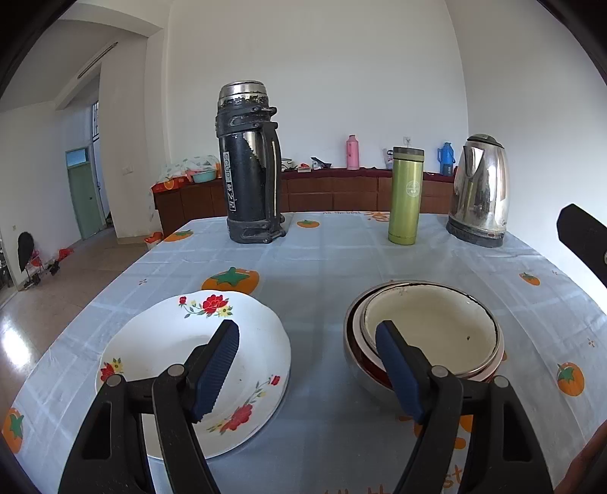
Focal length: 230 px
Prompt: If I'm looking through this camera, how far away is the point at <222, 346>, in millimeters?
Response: About 92 mm.

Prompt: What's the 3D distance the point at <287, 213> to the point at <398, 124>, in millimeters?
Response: About 2168 mm.

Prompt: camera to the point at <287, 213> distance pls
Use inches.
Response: About 25.7 in.

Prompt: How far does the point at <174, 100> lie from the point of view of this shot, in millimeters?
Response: About 2068 mm.

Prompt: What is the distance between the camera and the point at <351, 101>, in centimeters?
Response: About 197.9 cm.

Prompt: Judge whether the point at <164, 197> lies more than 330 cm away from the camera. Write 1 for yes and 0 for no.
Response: 0

